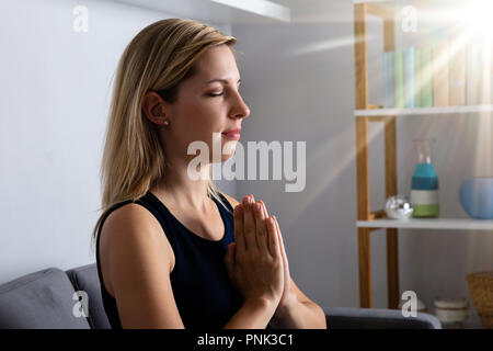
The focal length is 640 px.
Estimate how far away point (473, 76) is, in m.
2.541
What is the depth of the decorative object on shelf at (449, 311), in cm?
262.3
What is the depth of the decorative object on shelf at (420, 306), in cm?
269.6
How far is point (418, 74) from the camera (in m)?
2.625
